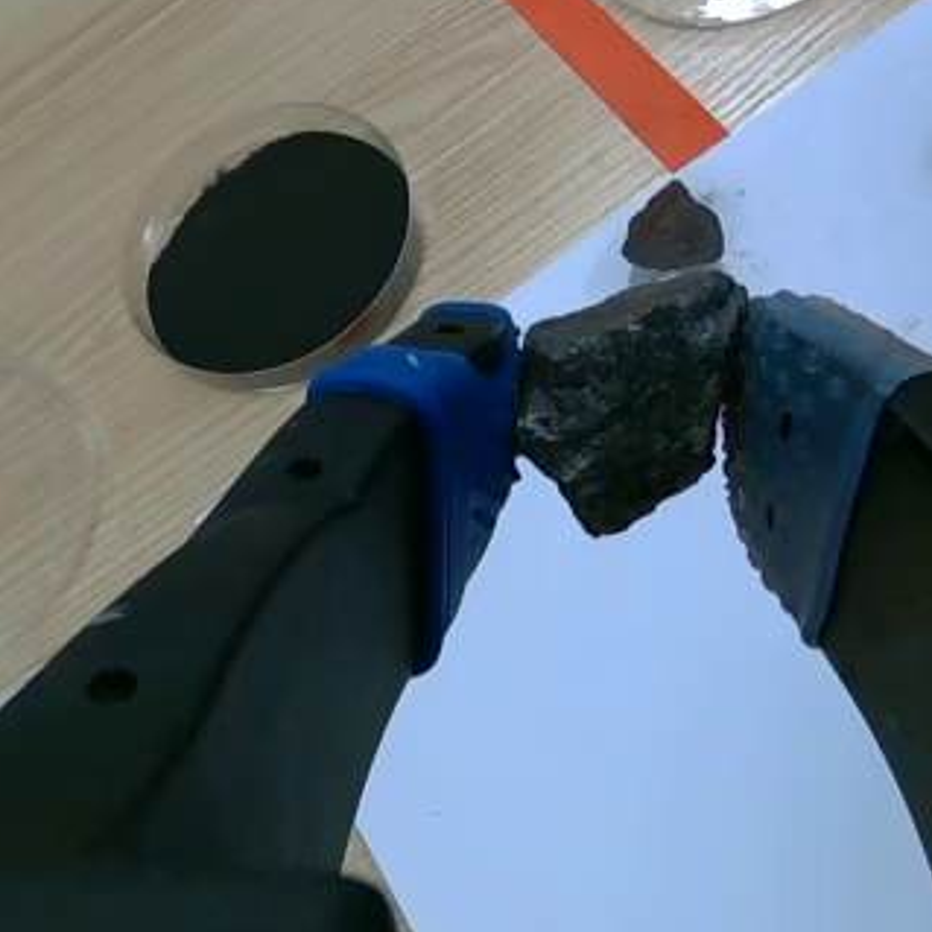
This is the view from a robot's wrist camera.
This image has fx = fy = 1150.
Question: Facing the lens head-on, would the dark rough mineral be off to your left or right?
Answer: left

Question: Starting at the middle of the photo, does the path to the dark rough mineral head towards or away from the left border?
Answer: away from

